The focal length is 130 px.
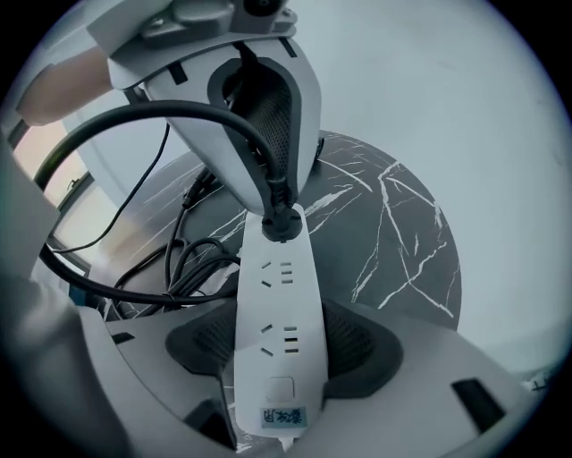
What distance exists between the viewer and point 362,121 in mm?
321

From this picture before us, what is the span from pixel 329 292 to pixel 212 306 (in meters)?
0.091

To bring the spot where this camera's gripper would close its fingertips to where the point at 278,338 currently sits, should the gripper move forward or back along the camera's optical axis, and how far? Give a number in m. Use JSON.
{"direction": "back", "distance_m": 0.038}

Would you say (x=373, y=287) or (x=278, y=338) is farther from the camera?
(x=373, y=287)

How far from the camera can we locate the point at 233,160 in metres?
0.060

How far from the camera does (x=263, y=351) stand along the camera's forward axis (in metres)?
0.064

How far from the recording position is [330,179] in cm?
20.9

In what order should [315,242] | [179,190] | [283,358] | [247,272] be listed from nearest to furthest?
[283,358] < [247,272] < [315,242] < [179,190]

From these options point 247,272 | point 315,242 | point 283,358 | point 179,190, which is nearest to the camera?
point 283,358

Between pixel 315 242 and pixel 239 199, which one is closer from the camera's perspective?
pixel 239 199

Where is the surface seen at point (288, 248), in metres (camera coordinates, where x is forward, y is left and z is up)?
(0.104, -0.002, -0.012)

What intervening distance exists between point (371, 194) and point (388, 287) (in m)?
0.139

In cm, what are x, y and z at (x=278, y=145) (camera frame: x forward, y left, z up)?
(7.7, 0.5, 5.5)

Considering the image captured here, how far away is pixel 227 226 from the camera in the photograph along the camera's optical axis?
161 mm

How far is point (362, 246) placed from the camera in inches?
5.20

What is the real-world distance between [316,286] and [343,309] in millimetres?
26

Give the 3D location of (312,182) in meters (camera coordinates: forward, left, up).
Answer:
(0.207, -0.043, 0.082)

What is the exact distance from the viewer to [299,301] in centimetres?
8.3

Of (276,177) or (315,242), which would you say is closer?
(276,177)

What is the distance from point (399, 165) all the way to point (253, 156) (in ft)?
1.178

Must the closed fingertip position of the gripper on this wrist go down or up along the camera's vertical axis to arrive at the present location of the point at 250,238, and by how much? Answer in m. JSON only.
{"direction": "up", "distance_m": 0.048}

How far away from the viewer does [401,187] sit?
0.191m

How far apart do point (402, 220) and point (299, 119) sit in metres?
0.179

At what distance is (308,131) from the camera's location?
72mm

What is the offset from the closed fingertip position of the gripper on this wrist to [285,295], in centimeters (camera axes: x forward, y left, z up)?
(-2.1, -0.7, 1.1)

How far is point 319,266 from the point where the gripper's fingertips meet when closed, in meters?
0.048

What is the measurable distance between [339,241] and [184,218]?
8.64 inches
